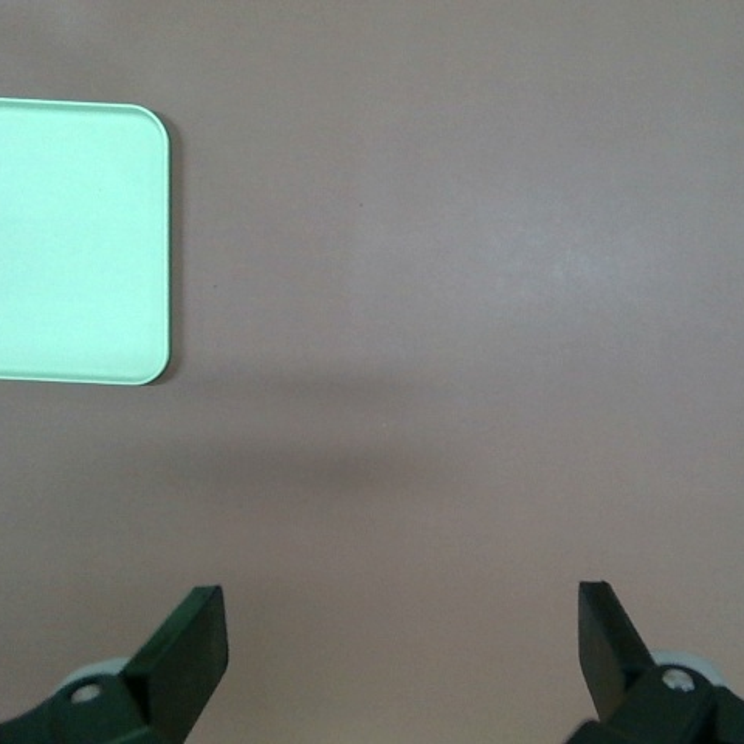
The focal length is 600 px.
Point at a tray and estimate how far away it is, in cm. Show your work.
Pixel: (55, 185)
Edge pixels: (55, 103), (55, 380)
Apparent size = 380 - 103 = 277 px
Real size ≈ 26.5 cm
Depth = focal length * real size / apparent size = 600 * 26.5 / 277 = 57.4 cm
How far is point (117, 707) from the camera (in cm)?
9.9
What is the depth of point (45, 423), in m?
0.597
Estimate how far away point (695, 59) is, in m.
0.555
